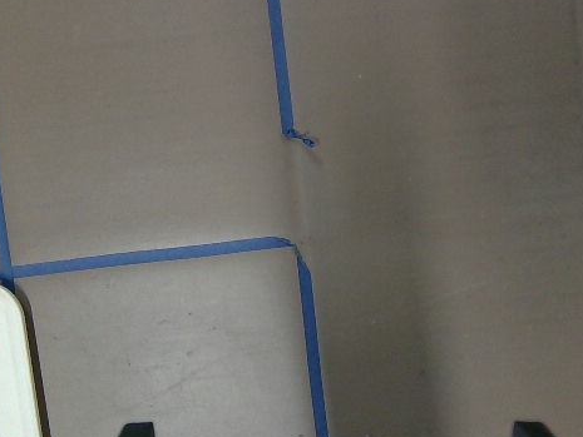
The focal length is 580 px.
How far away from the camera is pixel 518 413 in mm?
479

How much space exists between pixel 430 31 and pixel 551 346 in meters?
0.275

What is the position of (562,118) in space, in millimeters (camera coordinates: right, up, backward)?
(218, 81, -468)

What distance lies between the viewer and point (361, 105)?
0.467 metres

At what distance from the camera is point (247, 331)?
47.6cm

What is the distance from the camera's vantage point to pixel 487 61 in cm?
46.6

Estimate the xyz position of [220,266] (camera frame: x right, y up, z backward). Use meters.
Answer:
(-0.058, -0.039, -0.473)

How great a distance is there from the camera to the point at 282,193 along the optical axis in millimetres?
471

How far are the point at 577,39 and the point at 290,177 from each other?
0.255 metres

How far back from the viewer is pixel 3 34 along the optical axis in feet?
1.527

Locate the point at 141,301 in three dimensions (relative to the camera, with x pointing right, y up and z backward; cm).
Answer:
(-12.3, -6.8, -47.4)

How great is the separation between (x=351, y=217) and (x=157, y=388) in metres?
0.213

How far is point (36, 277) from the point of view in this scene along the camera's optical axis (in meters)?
0.474

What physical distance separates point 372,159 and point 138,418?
28.7 cm

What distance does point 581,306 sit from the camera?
475mm

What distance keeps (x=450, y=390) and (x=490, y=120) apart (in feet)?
0.731

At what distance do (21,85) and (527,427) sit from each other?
0.455 meters

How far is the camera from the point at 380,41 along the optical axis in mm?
465
